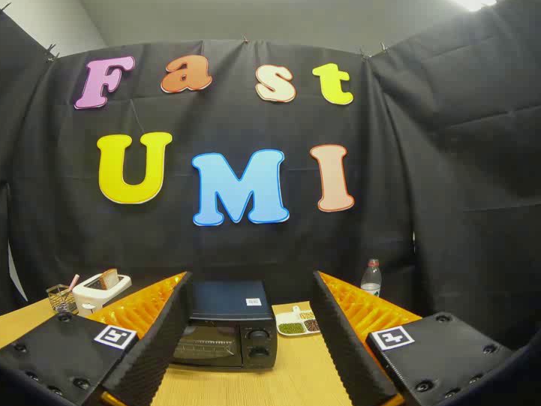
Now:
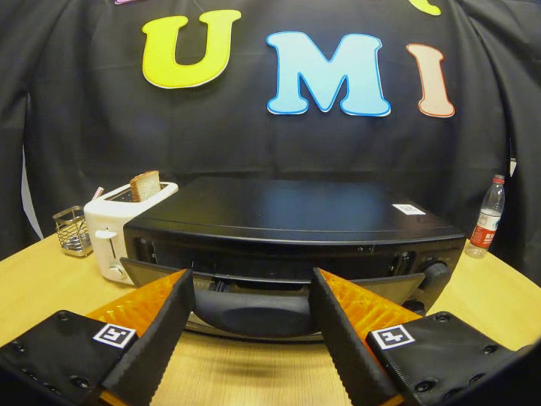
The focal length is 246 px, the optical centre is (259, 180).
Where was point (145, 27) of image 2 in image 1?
[99, 142]
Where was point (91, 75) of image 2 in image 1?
[61, 180]
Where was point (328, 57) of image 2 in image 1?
[238, 176]
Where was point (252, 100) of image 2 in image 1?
[182, 213]
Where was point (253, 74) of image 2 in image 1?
[183, 192]
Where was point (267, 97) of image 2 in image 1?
[192, 212]
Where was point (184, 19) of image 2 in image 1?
[128, 139]
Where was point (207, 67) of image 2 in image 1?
[147, 188]
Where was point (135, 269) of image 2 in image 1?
hidden
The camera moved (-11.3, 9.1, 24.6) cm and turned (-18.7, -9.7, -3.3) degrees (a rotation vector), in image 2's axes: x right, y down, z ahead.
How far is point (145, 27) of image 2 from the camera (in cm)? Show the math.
Same point in image 1: (99, 142)
Lens distortion: too large to triangulate
Depth ~ 58.9 cm
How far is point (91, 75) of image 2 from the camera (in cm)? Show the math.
Same point in image 1: (61, 180)
Lens distortion: too large to triangulate
Depth ~ 60.4 cm
